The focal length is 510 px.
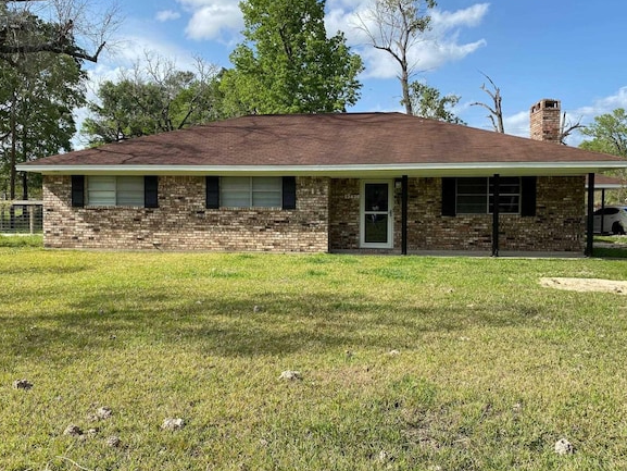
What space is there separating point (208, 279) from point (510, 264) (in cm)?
632

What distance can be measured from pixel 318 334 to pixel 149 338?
1629 mm

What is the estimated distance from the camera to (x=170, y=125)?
3603cm

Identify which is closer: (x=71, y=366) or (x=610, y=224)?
(x=71, y=366)

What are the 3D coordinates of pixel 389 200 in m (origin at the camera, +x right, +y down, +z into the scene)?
(2.12, -0.97, 14.20)

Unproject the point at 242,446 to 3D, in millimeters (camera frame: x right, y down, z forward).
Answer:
(-381, 1135, 2743)

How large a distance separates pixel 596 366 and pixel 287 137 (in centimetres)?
1195

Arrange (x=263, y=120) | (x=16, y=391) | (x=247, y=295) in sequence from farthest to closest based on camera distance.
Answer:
(x=263, y=120)
(x=247, y=295)
(x=16, y=391)

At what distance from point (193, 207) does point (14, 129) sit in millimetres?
23982

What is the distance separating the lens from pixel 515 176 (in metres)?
13.8

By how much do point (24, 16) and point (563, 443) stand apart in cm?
1170

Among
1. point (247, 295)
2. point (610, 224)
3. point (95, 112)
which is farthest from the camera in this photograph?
point (95, 112)

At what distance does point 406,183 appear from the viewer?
13117 millimetres

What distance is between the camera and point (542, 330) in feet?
17.2

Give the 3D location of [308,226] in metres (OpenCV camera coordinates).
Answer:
(-0.14, -0.23, 13.25)

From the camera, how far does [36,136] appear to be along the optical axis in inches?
1370

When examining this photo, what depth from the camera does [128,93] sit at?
35779 millimetres

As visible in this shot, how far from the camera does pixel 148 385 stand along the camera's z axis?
3.60 m

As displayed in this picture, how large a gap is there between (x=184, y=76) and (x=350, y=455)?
37.6 m

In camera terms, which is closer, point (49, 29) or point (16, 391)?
point (16, 391)

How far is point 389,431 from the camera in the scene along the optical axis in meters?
2.94

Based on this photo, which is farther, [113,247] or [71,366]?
[113,247]

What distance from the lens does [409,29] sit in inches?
1231
